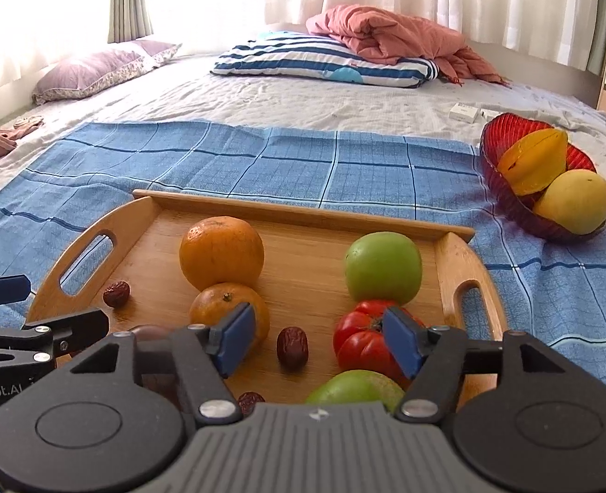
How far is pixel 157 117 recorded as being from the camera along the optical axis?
0.692 meters

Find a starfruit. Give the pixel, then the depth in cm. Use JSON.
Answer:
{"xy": [533, 158], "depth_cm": 36.6}

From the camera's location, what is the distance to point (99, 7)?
114.8 centimetres

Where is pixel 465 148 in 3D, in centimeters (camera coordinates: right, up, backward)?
(26.3, 15.7, -50.1)

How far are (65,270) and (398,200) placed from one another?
368 mm

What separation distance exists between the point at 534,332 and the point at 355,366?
0.171m

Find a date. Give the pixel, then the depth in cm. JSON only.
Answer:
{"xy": [293, 347], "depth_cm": 22.4}

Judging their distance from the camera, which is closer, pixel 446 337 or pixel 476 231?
pixel 446 337

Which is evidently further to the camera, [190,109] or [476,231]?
[190,109]

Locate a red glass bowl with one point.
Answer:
(500, 139)

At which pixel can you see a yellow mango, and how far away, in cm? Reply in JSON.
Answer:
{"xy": [575, 202], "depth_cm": 30.7}

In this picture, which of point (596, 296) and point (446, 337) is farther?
point (596, 296)

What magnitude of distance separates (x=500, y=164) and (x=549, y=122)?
1.962 ft

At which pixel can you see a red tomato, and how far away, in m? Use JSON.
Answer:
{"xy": [361, 341], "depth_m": 0.202}

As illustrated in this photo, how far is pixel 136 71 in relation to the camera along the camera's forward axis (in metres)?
1.188

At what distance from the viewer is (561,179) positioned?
0.330 m

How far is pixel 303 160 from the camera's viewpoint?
48.7 cm

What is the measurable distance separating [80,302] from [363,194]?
1.093 feet

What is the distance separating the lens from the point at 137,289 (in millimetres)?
284

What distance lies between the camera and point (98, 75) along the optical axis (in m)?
1.021

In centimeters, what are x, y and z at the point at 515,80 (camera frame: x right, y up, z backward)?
(99.8, 77.4, -126.7)

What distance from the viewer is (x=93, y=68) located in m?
1.015
